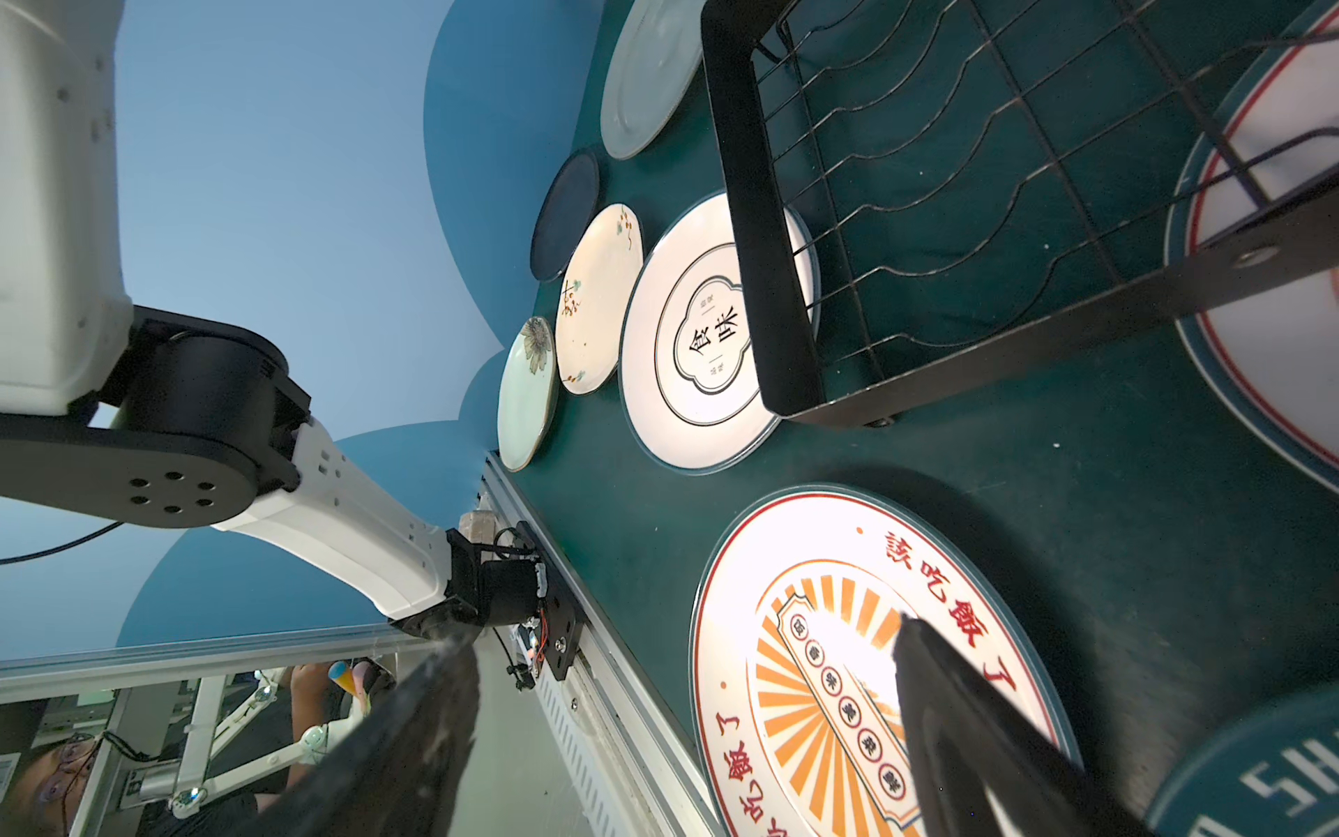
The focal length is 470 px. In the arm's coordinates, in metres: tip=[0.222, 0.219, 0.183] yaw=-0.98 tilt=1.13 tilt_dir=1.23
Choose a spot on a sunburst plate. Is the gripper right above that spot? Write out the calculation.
Sunburst plate: at (833, 651)
Where the gripper would land: (980, 606)
Error right in the picture ≈ -0.081 m
Error up in the picture ≈ -0.025 m
Picture right, in the arm's axes = (cos(yaw), sin(yaw)) = (cos(-0.98), sin(-0.98)) = (0.557, -0.830)
Picture up, in the arm's axes = (-sin(yaw), cos(yaw)) = (0.830, 0.557)
Move = error right × picture right + error up × picture up = -0.081 × (0.557, -0.830) + (-0.025) × (0.830, 0.557) = (-0.066, 0.053) m
Target = tip + move = (0.222, 0.219) + (-0.066, 0.053) = (0.156, 0.272) m
Length of the move = √((-0.066)² + 0.053²) = 0.085 m
Lined up (within 0.02 m)? 0.085 ≥ 0.02, so no
